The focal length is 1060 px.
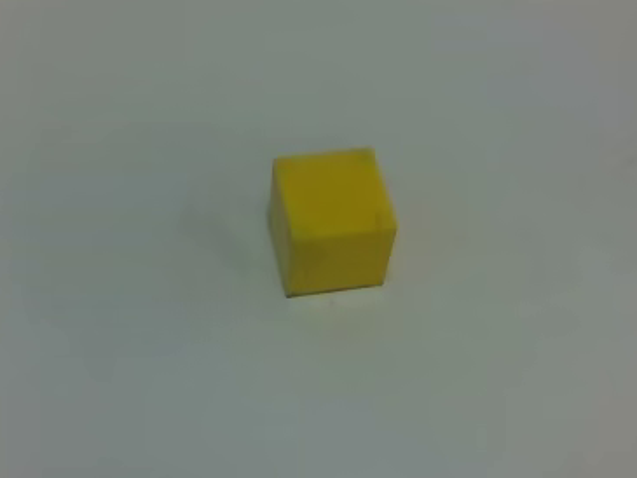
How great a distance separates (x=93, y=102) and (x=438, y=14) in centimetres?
17.4

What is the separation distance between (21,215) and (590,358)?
226 mm

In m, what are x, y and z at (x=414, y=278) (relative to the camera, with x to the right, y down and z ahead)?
(0.037, 0.015, 0.414)

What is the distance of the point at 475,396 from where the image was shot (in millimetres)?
381

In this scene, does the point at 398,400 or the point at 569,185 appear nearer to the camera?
the point at 398,400

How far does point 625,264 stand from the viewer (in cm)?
42.7

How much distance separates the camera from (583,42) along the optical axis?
0.516 metres

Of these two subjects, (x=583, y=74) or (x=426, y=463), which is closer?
(x=426, y=463)

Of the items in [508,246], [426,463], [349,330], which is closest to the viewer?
[426,463]

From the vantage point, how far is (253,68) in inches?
19.12

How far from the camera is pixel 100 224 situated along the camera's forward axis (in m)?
0.419

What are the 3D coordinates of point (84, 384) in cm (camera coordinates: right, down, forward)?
(-8.3, 5.2, 37.0)

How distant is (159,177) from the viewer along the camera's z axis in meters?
0.437

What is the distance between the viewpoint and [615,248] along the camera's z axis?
43.2 cm

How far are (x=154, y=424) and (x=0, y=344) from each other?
2.58 inches

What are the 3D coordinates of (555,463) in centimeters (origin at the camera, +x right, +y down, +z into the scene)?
(8.1, 7.7, 36.6)

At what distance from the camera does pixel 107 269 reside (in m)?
0.404

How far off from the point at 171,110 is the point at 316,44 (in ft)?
0.266

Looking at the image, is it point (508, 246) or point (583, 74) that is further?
point (583, 74)

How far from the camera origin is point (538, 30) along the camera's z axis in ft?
1.703

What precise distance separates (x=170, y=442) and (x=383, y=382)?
79 millimetres

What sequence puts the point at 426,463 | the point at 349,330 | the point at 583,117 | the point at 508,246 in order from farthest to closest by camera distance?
the point at 583,117 > the point at 508,246 > the point at 349,330 > the point at 426,463

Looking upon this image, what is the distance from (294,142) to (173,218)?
68mm
